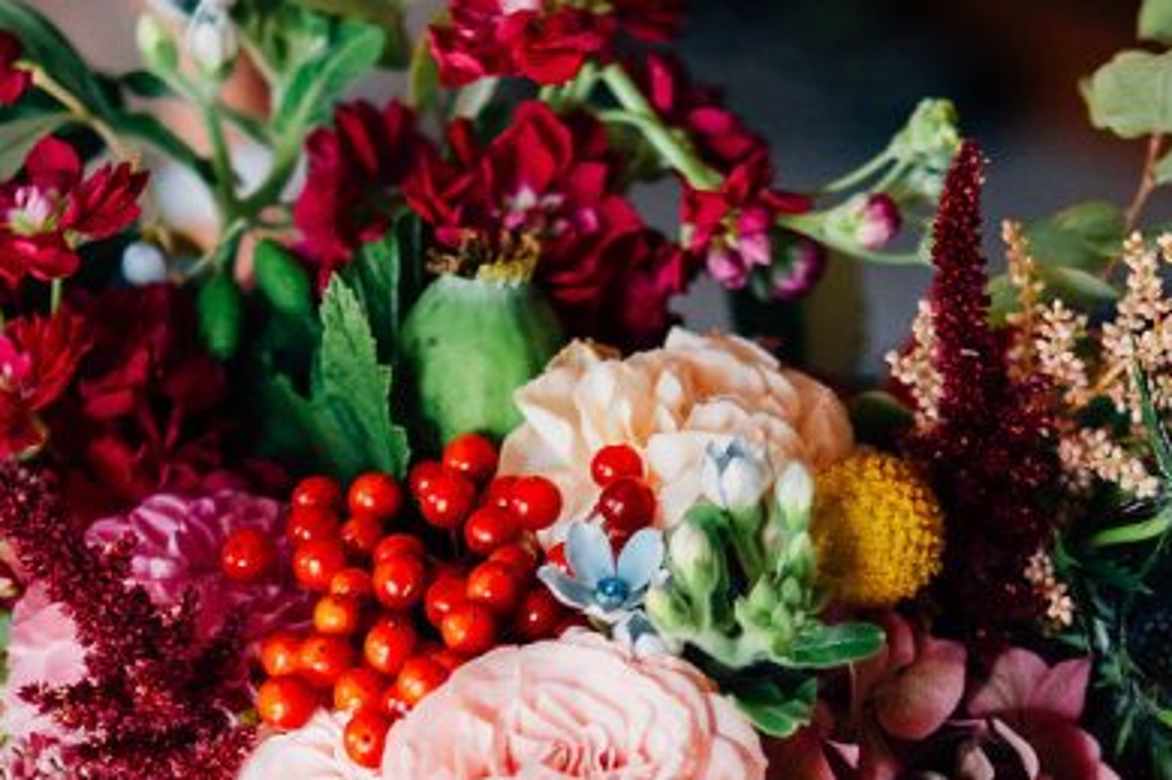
Q: Compute the depth of the burgundy astilbe plume at (977, 429) in camera coordinates. Measure in mm. A rough figure will do.
A: 650
Q: What's the spatial distance between the burgundy astilbe plume at (977, 429) and the spot at pixel (516, 694)? Measure in mm. A rough figure will do.
A: 93
Q: What is the distance between the spot at pixel (1146, 715) and the spot at pixel (323, 715), measured point to point? Measure in mm. A rough figure will do.
A: 140
Q: From where this photo was taken, how far away is the spot at pixel (323, 715)? Measure in mm. A rough figure will do.
A: 637
Q: What is the depth value of the spot at pixel (516, 694)? Measure in mm. A rough figure will do.
A: 620
Q: does the spot at pixel (1146, 715) exceed 1500 mm in distance from the camera
Yes or no?
A: no
